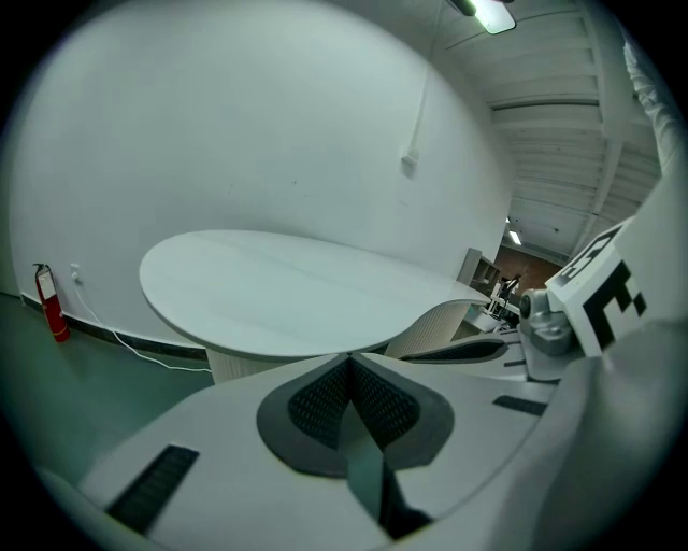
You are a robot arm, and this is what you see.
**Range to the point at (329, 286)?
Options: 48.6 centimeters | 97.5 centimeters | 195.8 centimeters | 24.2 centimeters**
24.2 centimeters

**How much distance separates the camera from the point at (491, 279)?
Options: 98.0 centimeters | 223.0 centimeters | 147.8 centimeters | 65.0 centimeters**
147.8 centimeters

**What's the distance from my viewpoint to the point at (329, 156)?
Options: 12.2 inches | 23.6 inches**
23.6 inches

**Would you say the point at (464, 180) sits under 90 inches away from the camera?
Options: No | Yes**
Yes

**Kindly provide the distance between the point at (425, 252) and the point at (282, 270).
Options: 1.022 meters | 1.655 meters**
1.022 meters

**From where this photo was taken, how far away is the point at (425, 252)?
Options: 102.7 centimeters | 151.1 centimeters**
102.7 centimeters

